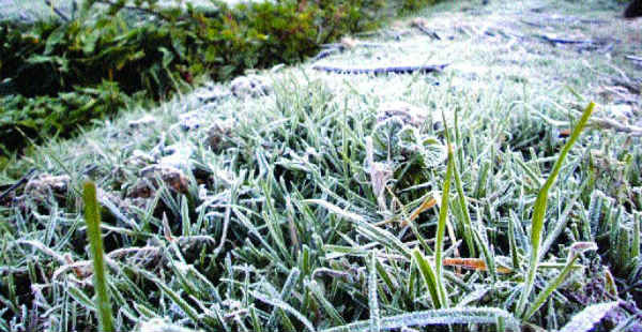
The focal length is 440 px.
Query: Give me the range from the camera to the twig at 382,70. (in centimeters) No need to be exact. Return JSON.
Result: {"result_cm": 60}
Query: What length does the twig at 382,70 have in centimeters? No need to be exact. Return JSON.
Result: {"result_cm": 18}
